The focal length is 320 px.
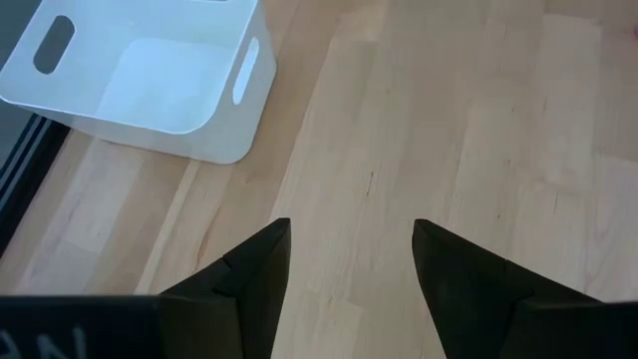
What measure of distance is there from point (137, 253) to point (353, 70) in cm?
25.9

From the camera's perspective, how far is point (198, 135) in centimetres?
22.7

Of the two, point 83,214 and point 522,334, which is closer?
point 522,334

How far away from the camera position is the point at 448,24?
311 mm

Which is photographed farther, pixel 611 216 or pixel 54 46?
pixel 54 46

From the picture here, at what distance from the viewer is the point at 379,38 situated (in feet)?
1.04

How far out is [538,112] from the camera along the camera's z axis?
10.70 inches

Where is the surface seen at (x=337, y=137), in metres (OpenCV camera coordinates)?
(0.014, -0.041, 0.290)

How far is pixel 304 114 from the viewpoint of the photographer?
0.990 ft

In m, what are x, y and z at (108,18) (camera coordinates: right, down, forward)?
(-0.214, -0.164, 0.319)

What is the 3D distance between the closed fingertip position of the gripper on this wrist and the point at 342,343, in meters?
0.16

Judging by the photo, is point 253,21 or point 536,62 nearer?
point 253,21

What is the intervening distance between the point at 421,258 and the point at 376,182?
0.18m

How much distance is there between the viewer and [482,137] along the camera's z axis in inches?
10.70

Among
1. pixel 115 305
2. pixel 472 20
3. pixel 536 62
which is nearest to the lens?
pixel 115 305

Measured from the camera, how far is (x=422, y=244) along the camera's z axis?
0.09 m

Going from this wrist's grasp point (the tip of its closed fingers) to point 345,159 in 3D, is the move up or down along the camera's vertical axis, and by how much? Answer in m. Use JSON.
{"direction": "up", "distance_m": 0.040}

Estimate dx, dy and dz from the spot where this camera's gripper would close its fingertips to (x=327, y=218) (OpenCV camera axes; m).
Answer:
(-0.006, 0.011, 0.159)

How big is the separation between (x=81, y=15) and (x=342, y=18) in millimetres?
251

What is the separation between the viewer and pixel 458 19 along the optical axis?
311 mm

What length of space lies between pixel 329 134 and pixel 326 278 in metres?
0.12

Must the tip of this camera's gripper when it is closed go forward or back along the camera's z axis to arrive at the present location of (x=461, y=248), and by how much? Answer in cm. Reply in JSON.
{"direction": "back", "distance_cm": 2.8}

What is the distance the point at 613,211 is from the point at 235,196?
30.0 cm

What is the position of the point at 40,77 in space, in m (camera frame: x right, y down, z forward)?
(-0.245, -0.091, 0.277)

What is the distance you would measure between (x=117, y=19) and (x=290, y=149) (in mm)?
225

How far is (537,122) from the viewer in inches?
10.59

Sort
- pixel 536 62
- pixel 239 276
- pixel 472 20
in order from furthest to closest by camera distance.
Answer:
pixel 472 20
pixel 536 62
pixel 239 276
